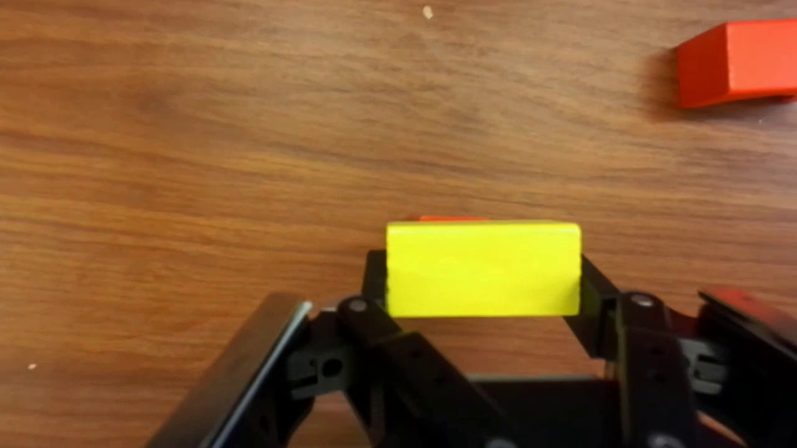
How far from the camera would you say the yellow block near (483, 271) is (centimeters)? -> 14.2 cm.
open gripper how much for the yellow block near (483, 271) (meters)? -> 0.031 m.
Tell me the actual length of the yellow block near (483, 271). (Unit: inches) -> 2.4 in.
